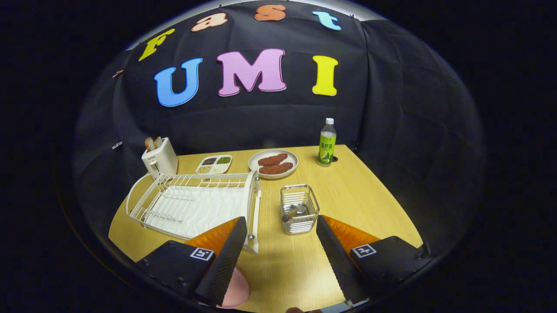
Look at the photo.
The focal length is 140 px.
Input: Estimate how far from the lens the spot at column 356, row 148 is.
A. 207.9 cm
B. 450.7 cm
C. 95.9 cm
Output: C
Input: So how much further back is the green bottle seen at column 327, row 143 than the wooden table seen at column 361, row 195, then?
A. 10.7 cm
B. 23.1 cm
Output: A
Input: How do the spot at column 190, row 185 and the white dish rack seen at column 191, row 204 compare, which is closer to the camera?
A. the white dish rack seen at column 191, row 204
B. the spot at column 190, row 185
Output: A
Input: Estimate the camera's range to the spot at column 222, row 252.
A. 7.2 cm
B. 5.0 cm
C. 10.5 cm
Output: A
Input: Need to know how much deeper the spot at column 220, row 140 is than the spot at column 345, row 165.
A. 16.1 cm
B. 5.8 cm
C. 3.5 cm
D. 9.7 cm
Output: A
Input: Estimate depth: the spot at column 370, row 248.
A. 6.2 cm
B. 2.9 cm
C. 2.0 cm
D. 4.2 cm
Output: A
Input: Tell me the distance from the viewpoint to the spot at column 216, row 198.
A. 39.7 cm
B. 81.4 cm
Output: A
